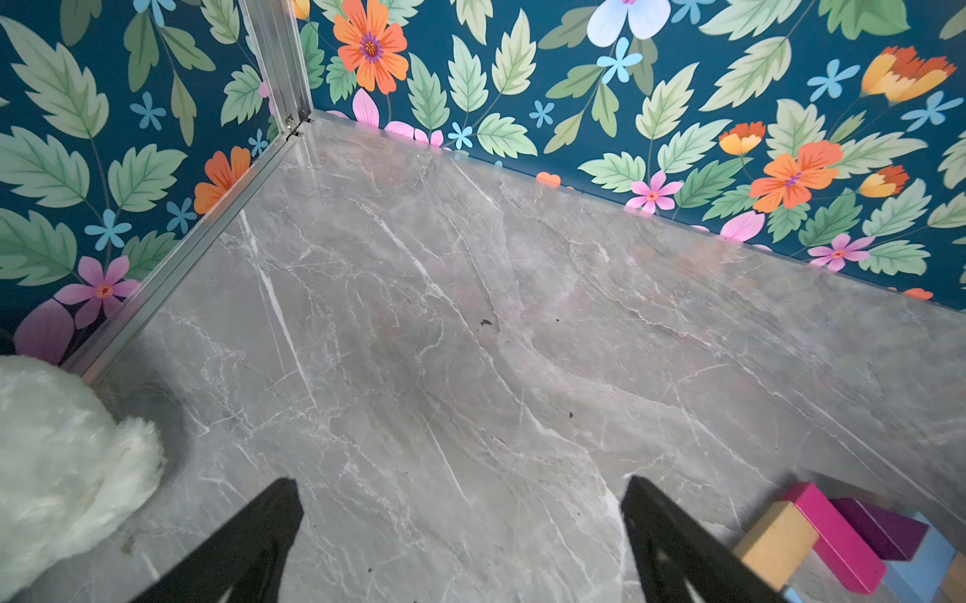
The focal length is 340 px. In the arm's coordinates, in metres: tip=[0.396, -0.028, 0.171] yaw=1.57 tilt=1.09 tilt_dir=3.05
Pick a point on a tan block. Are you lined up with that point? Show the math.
Tan block: at (773, 549)
Where the gripper would land if it went straight down: (429, 531)
Offset right in the image ≈ 0.243 m
Offset up in the image ≈ -0.009 m
Image right, in the arm's axes = (cos(yaw), sin(yaw)) = (cos(1.57), sin(1.57)) = (0.001, 1.000)
Image up, in the arm's axes = (-sin(yaw), cos(yaw)) = (-1.000, 0.001)
Move = offset right × image right + offset up × image up = 0.243 × (0.001, 1.000) + (-0.009) × (-1.000, 0.001) = (0.009, 0.243) m
Target = tip + move = (0.396, -0.028) + (0.009, 0.243) = (0.405, 0.215) m
Length of the move = √(0.009² + 0.243²) = 0.243 m
Lined up (within 0.02 m)? 0.243 ≥ 0.02, so no
